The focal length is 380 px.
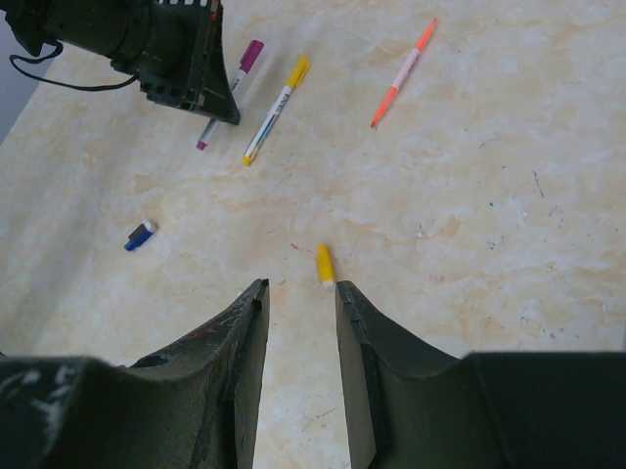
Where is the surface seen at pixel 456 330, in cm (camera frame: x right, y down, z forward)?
(10.9, 7.1, 28.9)

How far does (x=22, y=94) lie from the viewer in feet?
2.11

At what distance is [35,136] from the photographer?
56.9 centimetres

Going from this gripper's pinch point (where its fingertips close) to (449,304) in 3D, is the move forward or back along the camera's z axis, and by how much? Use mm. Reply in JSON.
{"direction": "forward", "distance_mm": 148}

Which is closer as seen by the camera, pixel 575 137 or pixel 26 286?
pixel 575 137

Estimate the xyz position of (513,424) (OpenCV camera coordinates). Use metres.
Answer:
(0.017, 0.016, 0.032)

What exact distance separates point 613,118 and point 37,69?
0.80 meters

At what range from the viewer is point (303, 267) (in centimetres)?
35.0

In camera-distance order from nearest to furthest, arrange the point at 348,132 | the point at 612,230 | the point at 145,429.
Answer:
the point at 145,429, the point at 612,230, the point at 348,132

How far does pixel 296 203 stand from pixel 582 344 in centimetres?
25.5

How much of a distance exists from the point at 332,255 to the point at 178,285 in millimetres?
164

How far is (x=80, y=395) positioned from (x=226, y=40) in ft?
1.79

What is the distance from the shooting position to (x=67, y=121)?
21.79 inches

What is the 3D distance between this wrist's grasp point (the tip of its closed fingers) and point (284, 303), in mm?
200

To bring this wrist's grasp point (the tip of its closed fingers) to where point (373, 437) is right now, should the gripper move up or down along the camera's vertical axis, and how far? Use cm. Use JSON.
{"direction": "down", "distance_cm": 1.8}

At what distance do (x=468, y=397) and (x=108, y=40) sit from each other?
33.5cm

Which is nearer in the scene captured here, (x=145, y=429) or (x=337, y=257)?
(x=145, y=429)

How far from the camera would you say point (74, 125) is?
54.4 cm

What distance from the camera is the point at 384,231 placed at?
335 mm

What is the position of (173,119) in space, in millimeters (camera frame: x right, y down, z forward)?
(-174, -148, 477)

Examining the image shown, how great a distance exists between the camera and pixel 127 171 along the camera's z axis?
473 millimetres

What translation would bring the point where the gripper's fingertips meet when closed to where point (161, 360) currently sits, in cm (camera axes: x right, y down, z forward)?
(-2.7, 0.5, -7.2)

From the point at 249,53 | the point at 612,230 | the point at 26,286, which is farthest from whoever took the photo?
the point at 26,286

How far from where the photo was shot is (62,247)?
0.47 meters

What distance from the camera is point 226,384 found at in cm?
7.5

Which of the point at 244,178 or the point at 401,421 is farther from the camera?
the point at 244,178

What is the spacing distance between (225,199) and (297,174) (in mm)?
83
